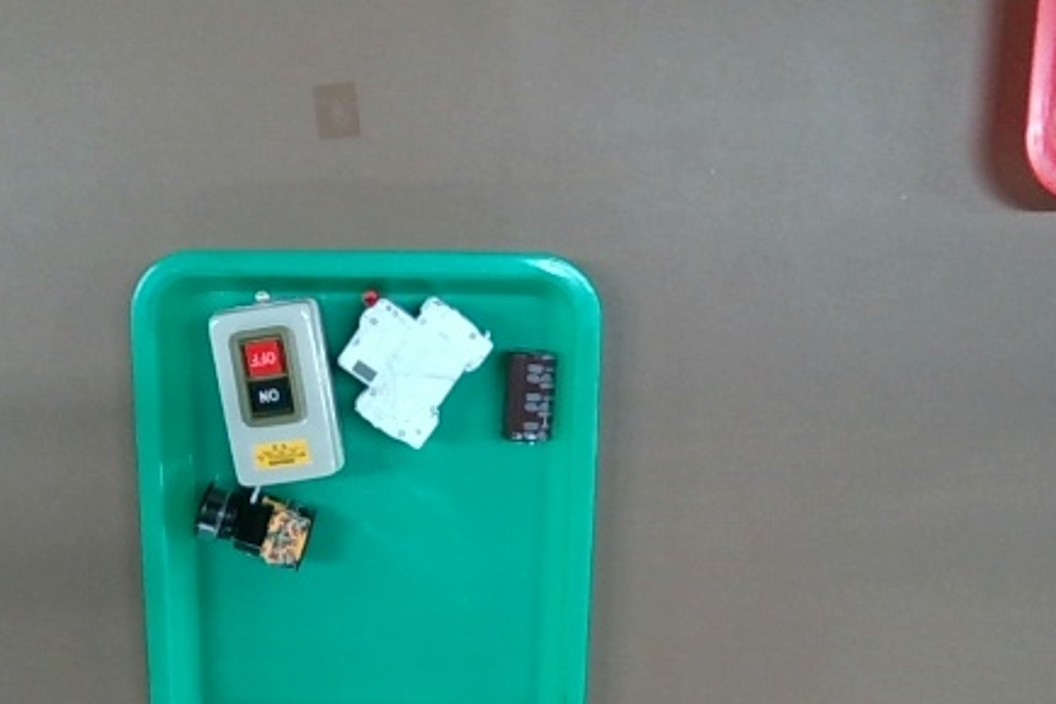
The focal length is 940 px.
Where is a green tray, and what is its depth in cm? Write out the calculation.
Location: (409, 663)
Edges: (142, 521), (591, 526)
Size in pixels = √((591 − 142)² + (526 − 521)²) = 449 px
Physical size ≈ 26.1 cm
Depth = focal length × physical size / size in pixels = 940 × 26.1 / 449 = 54.6 cm
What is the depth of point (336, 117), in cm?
53.0
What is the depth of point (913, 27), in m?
0.516
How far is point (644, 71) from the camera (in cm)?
52.3
